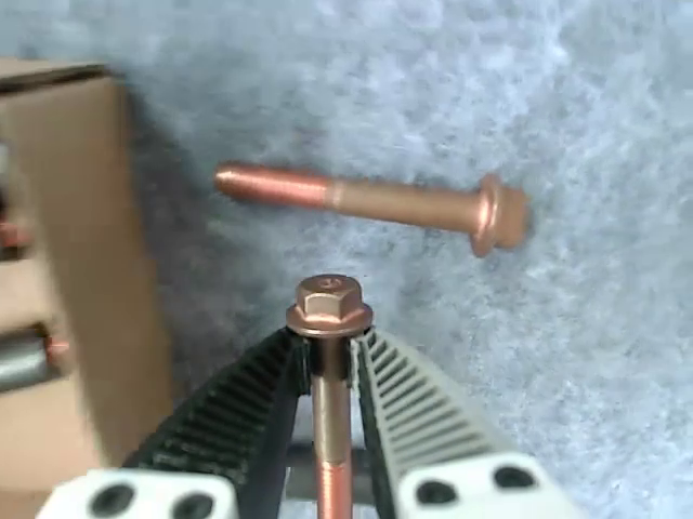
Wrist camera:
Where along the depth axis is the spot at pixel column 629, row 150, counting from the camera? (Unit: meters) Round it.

~0.12 m

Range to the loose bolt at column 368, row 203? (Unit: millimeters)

~121 mm

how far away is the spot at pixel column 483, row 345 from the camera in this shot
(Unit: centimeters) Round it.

~15 cm

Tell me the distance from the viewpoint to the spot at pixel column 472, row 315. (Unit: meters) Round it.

~0.15 m

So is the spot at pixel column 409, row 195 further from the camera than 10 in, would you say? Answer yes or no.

no

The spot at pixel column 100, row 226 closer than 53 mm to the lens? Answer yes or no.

no

